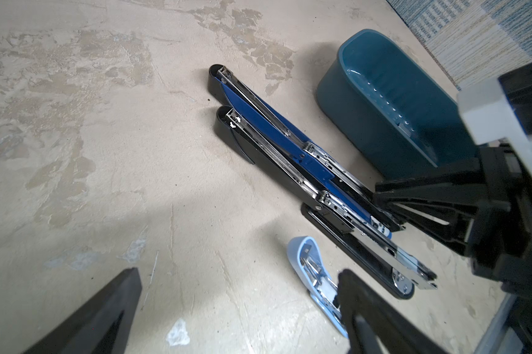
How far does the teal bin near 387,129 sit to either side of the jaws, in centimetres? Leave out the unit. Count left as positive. -18.5
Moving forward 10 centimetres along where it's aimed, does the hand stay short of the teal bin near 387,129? Yes
